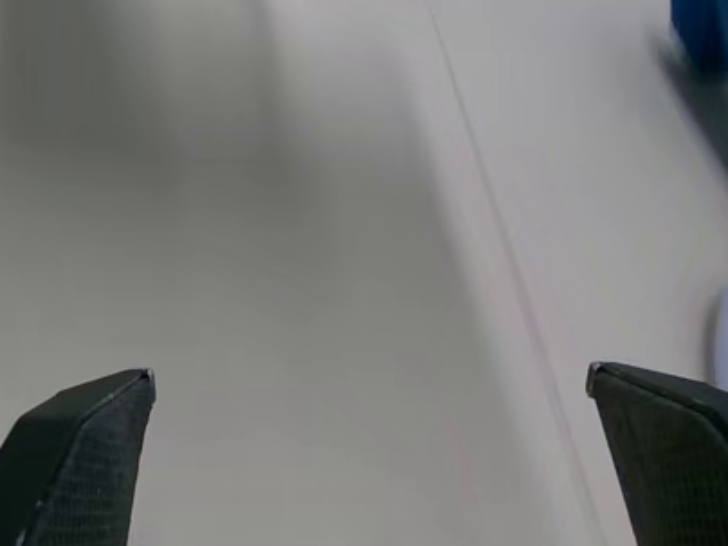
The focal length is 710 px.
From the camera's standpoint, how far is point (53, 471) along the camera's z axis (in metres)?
0.065

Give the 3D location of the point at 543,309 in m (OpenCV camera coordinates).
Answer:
(0.073, 0.015, 0.296)

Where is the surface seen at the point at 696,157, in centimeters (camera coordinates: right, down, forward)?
(18.4, -6.3, 41.4)

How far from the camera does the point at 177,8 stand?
303 millimetres

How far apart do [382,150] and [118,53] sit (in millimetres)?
114

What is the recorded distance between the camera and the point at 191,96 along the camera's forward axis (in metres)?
0.278

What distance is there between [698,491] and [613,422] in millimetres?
22

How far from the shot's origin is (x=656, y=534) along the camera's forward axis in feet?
0.280

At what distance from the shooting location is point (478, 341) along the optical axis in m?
0.271

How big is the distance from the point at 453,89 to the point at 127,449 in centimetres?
30.2

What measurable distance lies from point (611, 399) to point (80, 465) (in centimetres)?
7.0

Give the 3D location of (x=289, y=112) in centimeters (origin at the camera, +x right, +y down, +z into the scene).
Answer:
(-3.1, -6.6, 29.8)

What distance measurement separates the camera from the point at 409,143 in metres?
0.321

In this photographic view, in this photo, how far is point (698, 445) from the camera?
7.7 centimetres

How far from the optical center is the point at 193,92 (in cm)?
28.0

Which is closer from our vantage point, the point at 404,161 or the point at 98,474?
the point at 98,474

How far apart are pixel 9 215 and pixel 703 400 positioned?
202mm

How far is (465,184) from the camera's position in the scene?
1.055 feet

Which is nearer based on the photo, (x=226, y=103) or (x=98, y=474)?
(x=98, y=474)

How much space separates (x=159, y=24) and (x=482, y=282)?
0.553 ft
